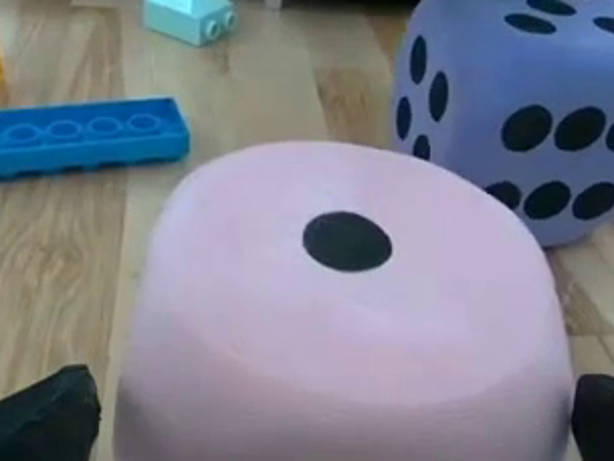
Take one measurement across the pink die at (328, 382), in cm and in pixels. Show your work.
True size ≈ 7.6 cm
Endpoints: (127, 347), (570, 425)
Apparent size = √((570 − 127)² + (425 − 347)²) = 450 px
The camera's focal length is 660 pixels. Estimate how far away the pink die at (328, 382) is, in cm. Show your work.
Depth = focal length × true size ÷ apparent size = 660 × 7.6 ÷ 450 = 11.1 cm
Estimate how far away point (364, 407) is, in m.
0.099
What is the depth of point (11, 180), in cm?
25.6
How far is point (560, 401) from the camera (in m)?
0.110
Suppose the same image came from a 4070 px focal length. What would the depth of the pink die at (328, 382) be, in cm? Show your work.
Depth = focal length × true size ÷ apparent size = 4070 × 7.6 ÷ 450 = 68.7 cm
